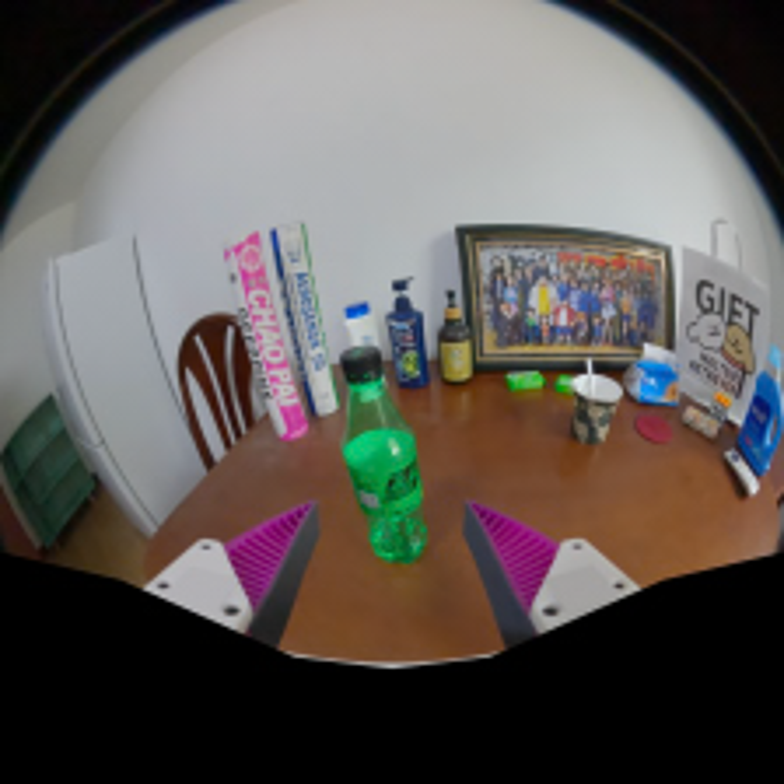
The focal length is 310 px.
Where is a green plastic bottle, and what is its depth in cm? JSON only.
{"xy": [379, 449], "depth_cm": 23.8}
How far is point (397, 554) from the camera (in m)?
0.303
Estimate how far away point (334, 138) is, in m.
0.593
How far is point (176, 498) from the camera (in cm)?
120.9
